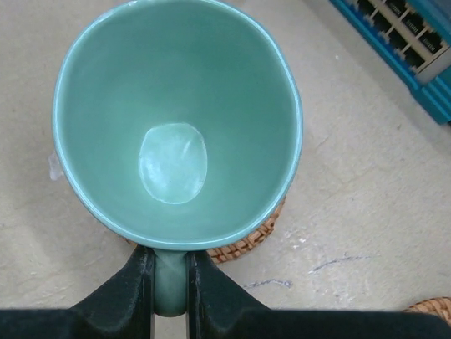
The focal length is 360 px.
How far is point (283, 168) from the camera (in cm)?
12.6
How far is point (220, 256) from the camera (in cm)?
18.8
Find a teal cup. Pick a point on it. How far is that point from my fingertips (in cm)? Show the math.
Where the fingertips would meet: pixel (170, 244), depth ≈ 15.0 cm
Teal cup: pixel (178, 126), depth ≈ 17.3 cm
Forward = object depth - fingertip depth = 17.3 - 15.0 = 2.3 cm
Right of the fingertips ≈ 0.3 cm
Down from the fingertips ≈ -5.3 cm
Straight-line distance = sqrt(forward^2 + right^2 + down^2) = sqrt(2.3^2 + 0.3^2 + (-5.3)^2) = 5.8 cm
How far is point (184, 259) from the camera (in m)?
0.123
